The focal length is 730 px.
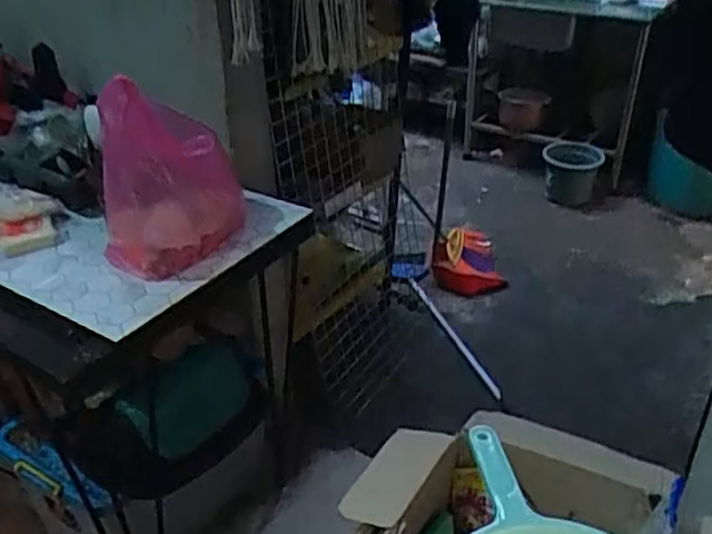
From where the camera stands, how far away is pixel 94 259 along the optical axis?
1289 millimetres

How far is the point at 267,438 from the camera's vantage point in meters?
1.666

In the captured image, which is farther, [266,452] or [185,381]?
[266,452]

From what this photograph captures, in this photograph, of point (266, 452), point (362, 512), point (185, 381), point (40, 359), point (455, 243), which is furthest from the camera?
point (455, 243)

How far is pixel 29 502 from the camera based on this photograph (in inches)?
67.31

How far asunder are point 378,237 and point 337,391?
0.538 m

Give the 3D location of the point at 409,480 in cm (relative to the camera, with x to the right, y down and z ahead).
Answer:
(7.4, 29.4, 100.3)

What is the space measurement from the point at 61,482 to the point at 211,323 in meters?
0.428

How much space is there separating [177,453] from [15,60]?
0.867 metres

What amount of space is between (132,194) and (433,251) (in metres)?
1.774

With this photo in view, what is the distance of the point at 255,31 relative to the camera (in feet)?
3.913

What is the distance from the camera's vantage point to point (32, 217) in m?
1.332

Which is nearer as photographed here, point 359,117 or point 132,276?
point 132,276

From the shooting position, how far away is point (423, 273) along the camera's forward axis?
8.631 feet

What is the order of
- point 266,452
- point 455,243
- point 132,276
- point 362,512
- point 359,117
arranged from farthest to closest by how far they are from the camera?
1. point 455,243
2. point 359,117
3. point 266,452
4. point 132,276
5. point 362,512

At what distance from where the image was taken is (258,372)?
64.38 inches

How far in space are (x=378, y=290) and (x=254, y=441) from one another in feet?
2.874

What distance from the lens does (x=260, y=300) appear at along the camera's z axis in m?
1.465

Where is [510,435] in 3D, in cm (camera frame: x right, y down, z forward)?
(22.8, 24.9, 107.5)

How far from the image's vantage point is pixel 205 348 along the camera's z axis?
4.751 ft

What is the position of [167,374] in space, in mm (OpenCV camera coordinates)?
(-341, 194, 1317)

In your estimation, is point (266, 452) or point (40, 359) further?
point (266, 452)

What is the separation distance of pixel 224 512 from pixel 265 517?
97 mm
